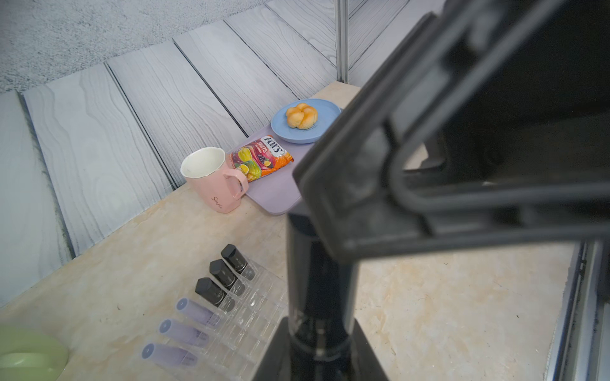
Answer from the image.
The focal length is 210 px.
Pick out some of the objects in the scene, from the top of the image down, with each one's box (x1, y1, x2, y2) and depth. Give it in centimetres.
blue plate: [271, 99, 341, 144]; 60.0 cm
bread roll: [286, 103, 318, 130]; 56.2 cm
colorful candy bag: [227, 135, 294, 182]; 48.5 cm
pink mug: [180, 147, 248, 213]; 40.2 cm

